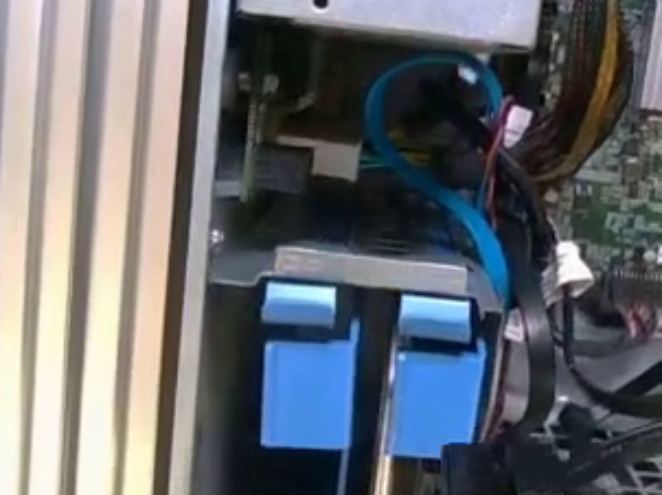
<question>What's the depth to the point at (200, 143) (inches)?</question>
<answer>About 7 inches from the camera.</answer>
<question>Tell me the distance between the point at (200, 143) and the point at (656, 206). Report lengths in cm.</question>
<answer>Somewhere around 21 centimetres.</answer>
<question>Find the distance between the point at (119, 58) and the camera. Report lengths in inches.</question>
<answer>Around 14 inches.</answer>
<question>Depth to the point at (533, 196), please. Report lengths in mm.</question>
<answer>Close to 249 millimetres.</answer>
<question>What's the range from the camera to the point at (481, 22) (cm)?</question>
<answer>Roughly 18 centimetres from the viewpoint.</answer>
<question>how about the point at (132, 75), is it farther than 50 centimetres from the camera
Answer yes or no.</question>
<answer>No.</answer>
